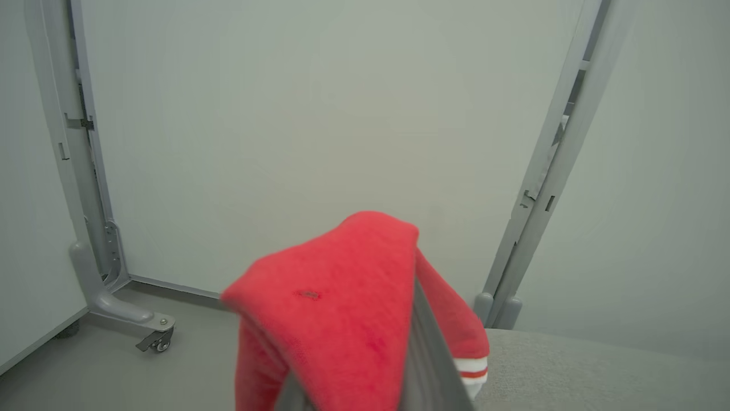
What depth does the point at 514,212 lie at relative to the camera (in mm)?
608

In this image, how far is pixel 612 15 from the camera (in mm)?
463

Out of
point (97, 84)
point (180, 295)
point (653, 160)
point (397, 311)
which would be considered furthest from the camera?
point (180, 295)

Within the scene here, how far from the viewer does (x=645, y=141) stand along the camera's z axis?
52.4 centimetres

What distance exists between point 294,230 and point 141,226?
0.42m

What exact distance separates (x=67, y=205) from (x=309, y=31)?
624mm

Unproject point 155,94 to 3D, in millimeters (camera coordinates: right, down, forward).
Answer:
(-454, -241, 591)

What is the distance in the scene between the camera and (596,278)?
0.63 metres

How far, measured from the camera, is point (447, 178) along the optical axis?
596 millimetres

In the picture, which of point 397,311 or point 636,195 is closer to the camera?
point 397,311

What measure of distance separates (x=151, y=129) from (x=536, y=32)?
0.81 m

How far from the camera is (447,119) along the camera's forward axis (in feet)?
1.82

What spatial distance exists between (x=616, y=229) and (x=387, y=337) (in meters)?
0.76

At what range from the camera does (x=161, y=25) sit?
0.54 m

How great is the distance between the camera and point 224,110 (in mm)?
590

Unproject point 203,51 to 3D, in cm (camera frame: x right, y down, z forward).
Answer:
(-32.3, -31.0, 54.8)
